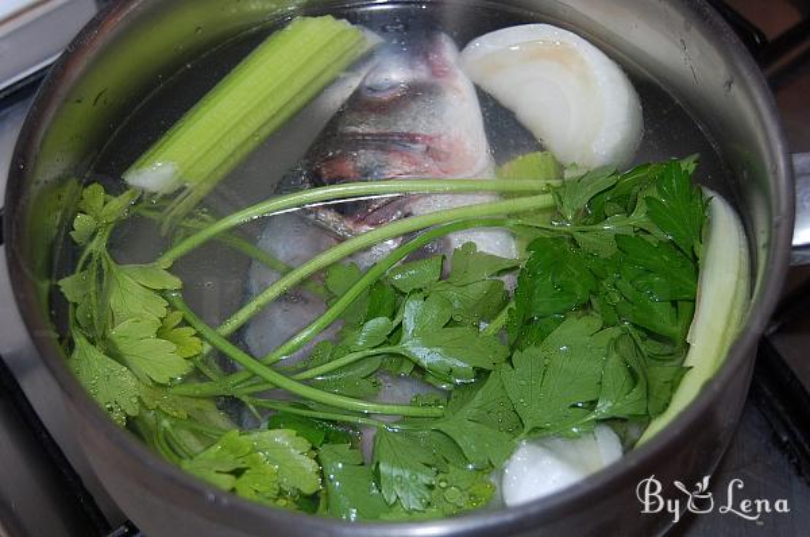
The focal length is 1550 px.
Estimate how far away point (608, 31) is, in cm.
48.6
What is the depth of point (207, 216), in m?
0.46
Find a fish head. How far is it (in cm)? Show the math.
Position in the image: (407, 119)
Opposite edges: (313, 177), (471, 82)
Span in the image = √((471 - 313)² + (177 - 82)²) = 184 px
True span ≈ 5.6 cm
Depth = focal length · true span / span in the image = 1550 · 5.6 / 184 = 47.2 cm
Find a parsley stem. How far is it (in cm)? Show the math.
Position in the image: (347, 196)
Opposite edges: (161, 255), (555, 182)
Span in the image = √((555 - 161)² + (255 - 182)²) = 401 px
True span ≈ 11.6 cm
Depth = focal length · true span / span in the image = 1550 · 11.6 / 401 = 44.8 cm
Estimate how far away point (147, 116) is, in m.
0.48
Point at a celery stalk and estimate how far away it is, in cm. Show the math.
Position in the image: (246, 108)
Opposite edges: (143, 189), (348, 24)
Span in the image = √((348 - 143)² + (189 - 24)²) = 263 px
True span ≈ 8.1 cm
Depth = focal length · true span / span in the image = 1550 · 8.1 / 263 = 47.7 cm
